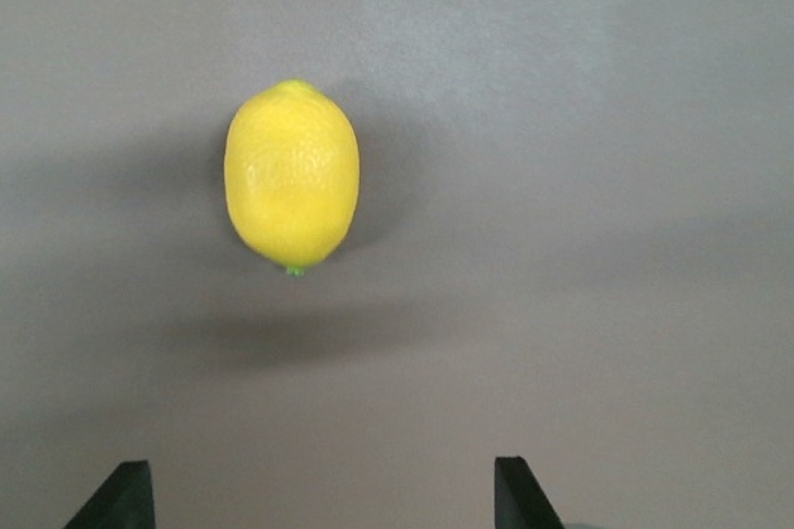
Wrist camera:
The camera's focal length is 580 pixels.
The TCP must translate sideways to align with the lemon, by 2 centimeters left.
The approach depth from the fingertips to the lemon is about 10 centimeters.
